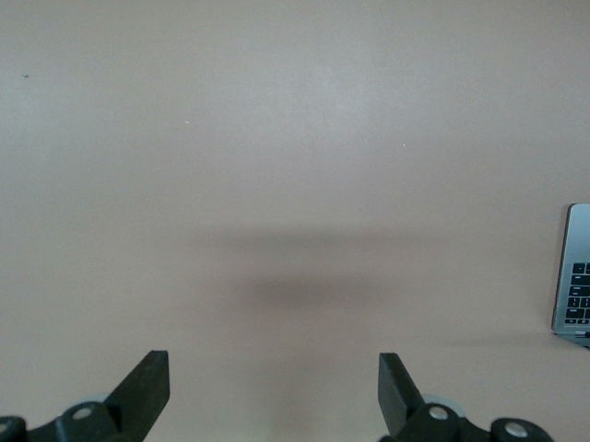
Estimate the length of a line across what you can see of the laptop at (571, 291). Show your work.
Physical span: about 22.0 cm
Edge pixels: (571, 205), (571, 341)
Span in the image = 341 - 205 = 136 px
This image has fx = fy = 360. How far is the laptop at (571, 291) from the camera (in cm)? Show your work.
Depth = focal length * physical span / span in the image = 360 * 22.0 / 136 = 58.2 cm
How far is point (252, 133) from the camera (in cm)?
54.3
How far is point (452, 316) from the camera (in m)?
0.578
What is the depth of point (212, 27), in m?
0.518
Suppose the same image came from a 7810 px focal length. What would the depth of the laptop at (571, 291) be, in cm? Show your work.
Depth = focal length * physical span / span in the image = 7810 * 22.0 / 136 = 1263.4 cm
